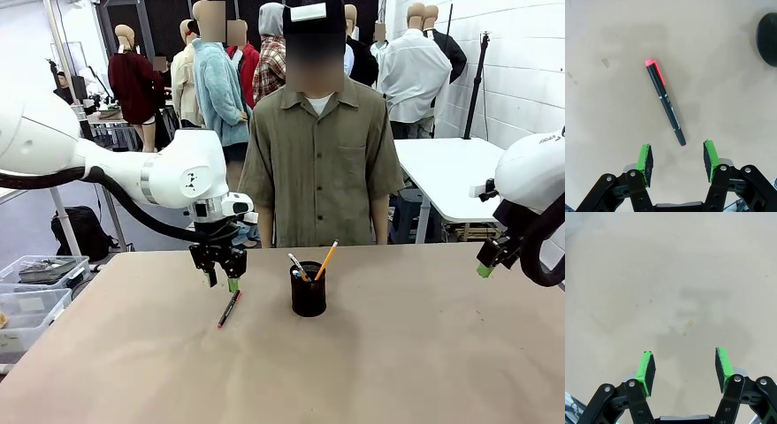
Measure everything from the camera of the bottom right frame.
[request] Work out how far the surface at [586, 365] is from the camera's viewpoint. Use mm. A rough figure will do.
[reply] 297 mm.
[request] Work out how far the surface at [704, 361] is from the camera's viewpoint. Use mm. A rough figure will do.
[reply] 272 mm.
[request] Work out how far the surface at [590, 334] is from the camera's viewpoint. Use mm. A rough figure will do.
[reply] 289 mm.
